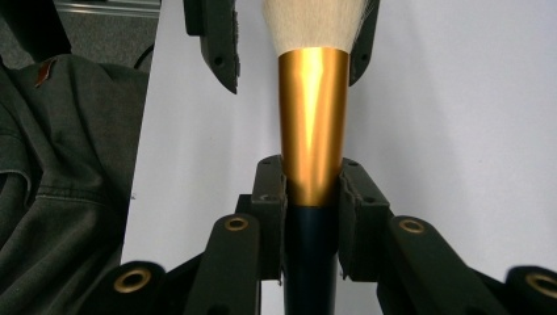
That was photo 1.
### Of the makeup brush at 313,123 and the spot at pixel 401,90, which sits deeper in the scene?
spot at pixel 401,90

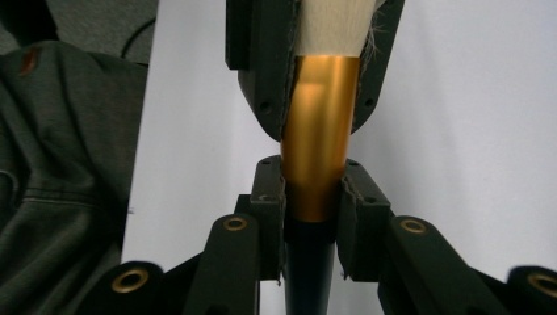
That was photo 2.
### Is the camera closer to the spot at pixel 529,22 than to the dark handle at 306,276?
no

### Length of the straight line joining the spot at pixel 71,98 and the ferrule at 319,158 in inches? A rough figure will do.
11

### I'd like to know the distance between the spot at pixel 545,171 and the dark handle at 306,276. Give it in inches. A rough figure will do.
9

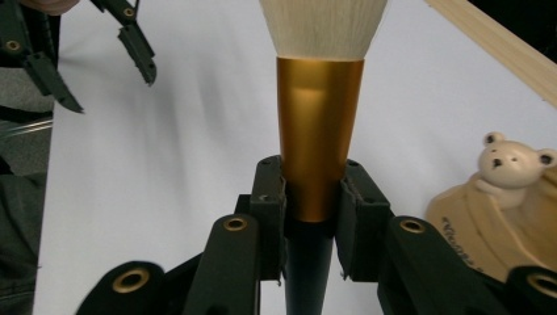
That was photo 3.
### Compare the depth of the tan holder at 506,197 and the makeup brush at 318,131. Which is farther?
tan holder

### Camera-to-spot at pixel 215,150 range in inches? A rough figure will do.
11

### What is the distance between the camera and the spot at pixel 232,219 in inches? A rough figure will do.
3

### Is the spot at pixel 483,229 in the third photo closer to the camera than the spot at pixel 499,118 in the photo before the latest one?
yes

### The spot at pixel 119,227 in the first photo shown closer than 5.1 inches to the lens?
no

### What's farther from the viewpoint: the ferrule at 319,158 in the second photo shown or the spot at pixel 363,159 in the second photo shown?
spot at pixel 363,159 in the second photo shown

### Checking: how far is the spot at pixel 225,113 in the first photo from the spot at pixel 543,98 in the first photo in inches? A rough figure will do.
10

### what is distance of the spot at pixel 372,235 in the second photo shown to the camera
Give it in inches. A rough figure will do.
3

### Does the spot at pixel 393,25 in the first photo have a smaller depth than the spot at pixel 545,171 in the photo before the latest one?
no

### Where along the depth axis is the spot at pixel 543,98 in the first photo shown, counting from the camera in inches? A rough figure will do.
9

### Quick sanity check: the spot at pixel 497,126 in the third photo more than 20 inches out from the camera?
no

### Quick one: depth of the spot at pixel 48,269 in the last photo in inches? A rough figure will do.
9

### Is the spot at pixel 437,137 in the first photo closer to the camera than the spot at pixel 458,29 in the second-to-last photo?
yes

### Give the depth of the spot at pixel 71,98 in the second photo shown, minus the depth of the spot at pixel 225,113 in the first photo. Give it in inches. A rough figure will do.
3

